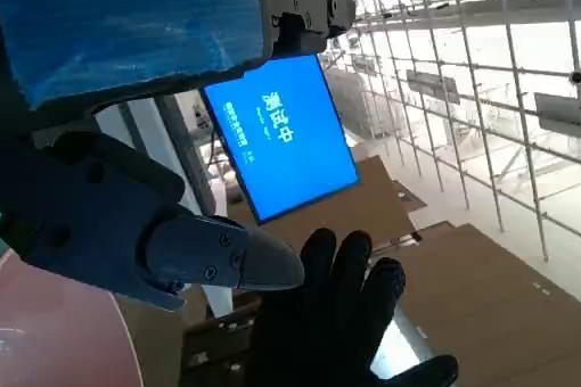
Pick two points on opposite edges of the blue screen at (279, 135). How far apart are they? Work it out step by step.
True span: about 33.1 cm
Opposite edges: (229, 157), (336, 112)
Span in the image = sqrt((336 - 229)^2 + (157 - 112)^2) = 116 px
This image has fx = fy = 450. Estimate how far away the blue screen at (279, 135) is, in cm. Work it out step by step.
Depth = focal length * true span / span in the image = 450 * 33.1 / 116 = 128.4 cm
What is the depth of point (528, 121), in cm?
357.2
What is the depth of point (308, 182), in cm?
131.6
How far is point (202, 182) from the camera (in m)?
1.220
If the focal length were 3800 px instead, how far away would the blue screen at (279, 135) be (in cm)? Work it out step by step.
Depth = focal length * true span / span in the image = 3800 * 33.1 / 116 = 1084.3 cm
